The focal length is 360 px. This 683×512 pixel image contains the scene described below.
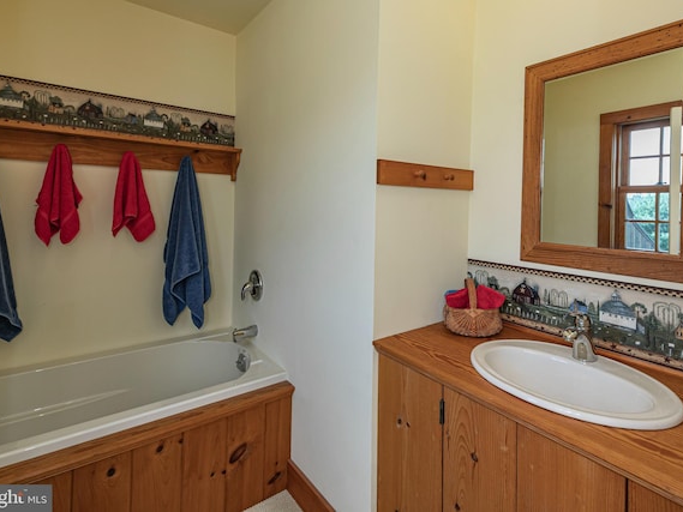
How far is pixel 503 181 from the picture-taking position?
1463 mm

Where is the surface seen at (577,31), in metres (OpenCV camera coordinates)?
(0.82, -0.78, 1.22)

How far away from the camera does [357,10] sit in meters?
1.34

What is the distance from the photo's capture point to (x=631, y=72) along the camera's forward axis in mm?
1110

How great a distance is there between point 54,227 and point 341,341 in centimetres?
161

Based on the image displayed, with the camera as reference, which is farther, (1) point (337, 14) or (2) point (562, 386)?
(1) point (337, 14)

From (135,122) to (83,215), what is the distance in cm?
60

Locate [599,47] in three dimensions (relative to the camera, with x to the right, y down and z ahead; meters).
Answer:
(0.86, -0.69, 1.17)

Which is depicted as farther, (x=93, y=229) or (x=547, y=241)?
(x=93, y=229)

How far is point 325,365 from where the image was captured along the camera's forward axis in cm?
154

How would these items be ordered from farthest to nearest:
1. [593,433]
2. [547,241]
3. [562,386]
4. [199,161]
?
[199,161]
[547,241]
[562,386]
[593,433]

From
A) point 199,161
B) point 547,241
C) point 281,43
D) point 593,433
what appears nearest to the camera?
point 593,433

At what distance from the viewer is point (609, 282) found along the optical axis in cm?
116

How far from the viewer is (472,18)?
153 cm

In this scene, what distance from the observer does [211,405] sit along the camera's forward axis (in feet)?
5.24

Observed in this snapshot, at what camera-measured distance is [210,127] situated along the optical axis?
7.79 ft

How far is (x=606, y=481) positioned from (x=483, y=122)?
131 centimetres

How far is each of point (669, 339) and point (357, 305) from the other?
97 centimetres

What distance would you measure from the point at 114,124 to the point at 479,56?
1.95m

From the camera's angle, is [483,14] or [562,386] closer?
[562,386]

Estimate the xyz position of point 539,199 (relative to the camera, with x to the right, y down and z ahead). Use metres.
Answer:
(0.75, -0.21, 1.34)

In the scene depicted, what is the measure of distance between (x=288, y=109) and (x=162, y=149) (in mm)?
918

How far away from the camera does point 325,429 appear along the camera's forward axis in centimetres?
155
